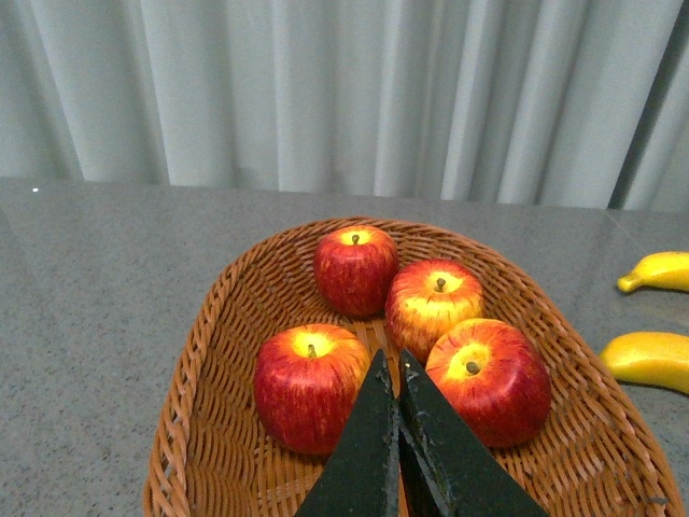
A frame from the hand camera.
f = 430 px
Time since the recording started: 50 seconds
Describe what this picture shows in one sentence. A dark gripper reaches over a brown wicker basket holding four red and yellow apples on a grey speckled surface, with two yellow bananas off to the right and a pale curtain behind.
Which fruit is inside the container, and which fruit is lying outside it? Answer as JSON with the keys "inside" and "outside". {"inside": "apples", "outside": "bananas"}
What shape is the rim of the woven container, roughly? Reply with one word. Oval
Give me the depth of the spot at pixel (608, 165). I need it in cm. Digits only. 59.0
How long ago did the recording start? The recording started 50 seconds ago.
Let me know the depth of the spot at pixel (460, 268). I need it in cm. Digits only. 31.2
As seen in the photo, which lies farther from the camera: the spot at pixel (601, 355) or the spot at pixel (284, 69)? spot at pixel (284, 69)
Distance from camera to the basket near (205, 346): does it exceed 60 cm? No
